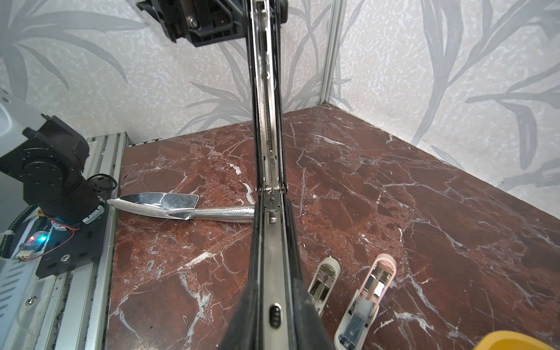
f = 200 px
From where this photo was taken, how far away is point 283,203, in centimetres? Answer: 13.4 cm
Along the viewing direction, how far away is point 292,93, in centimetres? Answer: 77.9 cm
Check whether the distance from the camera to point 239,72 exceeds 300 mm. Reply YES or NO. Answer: YES
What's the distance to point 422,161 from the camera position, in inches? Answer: 19.3 in
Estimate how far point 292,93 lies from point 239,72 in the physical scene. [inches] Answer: 9.1 in
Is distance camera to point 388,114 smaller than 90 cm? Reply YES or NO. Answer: YES
